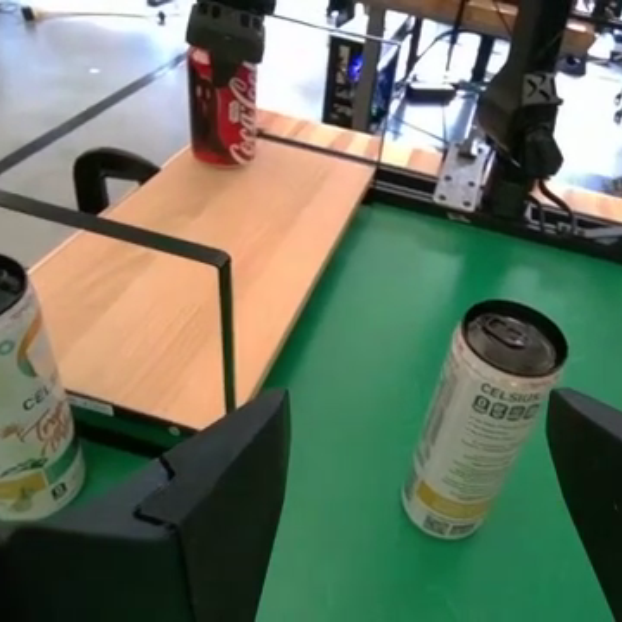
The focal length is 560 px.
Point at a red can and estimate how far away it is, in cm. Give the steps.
Location: (222, 78)
Edge pixels: (190, 106), (254, 106)
Apparent size = 254 - 190 = 64 px
Physical size: about 6.3 cm
Distance = focal length * physical size / apparent size = 560 * 6.3 / 64 = 55.1 cm
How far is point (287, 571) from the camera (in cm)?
33.8
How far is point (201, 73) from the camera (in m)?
0.53
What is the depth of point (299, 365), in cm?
46.7
